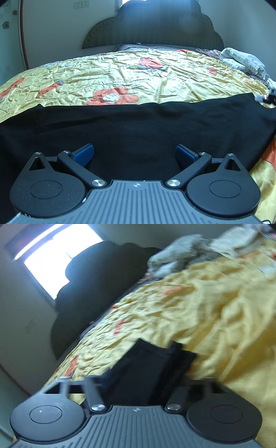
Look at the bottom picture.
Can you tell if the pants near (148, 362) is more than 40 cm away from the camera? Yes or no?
No.
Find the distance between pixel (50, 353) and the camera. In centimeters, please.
128.5 cm.
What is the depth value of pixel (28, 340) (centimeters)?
114.8 cm.
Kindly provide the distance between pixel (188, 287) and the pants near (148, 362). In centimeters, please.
18.8 cm.
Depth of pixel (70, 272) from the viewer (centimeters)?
122.2 cm.
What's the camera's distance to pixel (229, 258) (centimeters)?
32.0 cm.
